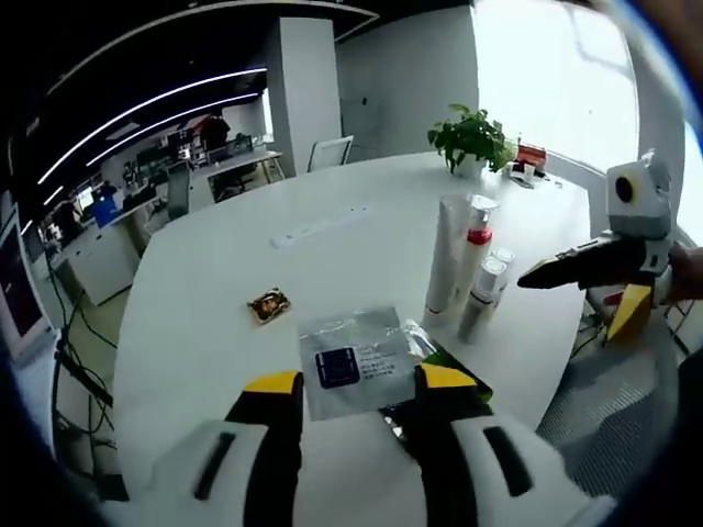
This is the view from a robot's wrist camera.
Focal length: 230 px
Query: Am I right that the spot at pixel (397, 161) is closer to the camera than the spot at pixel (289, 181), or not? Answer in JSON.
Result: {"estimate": false}
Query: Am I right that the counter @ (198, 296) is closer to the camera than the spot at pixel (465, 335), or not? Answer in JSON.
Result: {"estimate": false}
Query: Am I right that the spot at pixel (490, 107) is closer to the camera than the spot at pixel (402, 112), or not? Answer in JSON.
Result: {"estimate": true}
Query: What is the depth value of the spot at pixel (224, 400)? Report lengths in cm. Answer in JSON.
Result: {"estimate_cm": 21.9}
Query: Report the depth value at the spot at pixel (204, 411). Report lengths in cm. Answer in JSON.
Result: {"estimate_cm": 20.1}
